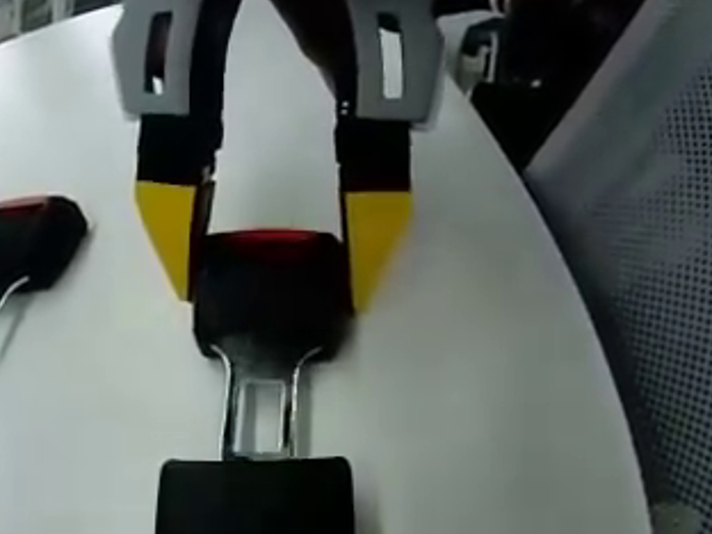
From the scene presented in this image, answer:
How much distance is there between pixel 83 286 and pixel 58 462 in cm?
8.2

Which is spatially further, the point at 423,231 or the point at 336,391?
the point at 423,231

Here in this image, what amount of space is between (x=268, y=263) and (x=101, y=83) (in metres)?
0.28

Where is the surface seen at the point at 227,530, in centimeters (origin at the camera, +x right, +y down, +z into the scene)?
(-2.9, 6.1, 9.8)

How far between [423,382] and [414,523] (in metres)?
0.05

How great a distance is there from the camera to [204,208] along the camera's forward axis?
6.73 inches

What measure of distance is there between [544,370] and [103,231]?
0.20 metres

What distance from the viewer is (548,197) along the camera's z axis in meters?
0.26

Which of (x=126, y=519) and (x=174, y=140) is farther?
(x=174, y=140)

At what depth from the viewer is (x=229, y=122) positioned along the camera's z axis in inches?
10.98

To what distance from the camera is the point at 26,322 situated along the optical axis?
17.5 cm

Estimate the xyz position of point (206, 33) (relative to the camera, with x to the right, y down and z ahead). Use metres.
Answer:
(-0.045, -0.083, 0.148)

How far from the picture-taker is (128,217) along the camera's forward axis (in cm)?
21.9

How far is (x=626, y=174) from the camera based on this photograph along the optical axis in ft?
0.71

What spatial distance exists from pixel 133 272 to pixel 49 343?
48mm

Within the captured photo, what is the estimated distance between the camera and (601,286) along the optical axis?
9.01 inches

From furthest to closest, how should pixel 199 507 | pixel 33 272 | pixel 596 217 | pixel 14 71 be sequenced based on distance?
pixel 14 71, pixel 596 217, pixel 33 272, pixel 199 507

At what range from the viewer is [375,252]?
0.558ft

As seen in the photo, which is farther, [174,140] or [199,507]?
[174,140]

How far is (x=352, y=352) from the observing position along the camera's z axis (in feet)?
0.57

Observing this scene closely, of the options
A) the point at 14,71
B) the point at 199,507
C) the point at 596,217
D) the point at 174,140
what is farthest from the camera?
the point at 14,71

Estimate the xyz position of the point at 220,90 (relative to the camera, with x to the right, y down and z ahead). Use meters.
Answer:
(-0.044, -0.066, 0.164)

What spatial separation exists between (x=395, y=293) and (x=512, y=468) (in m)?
0.08
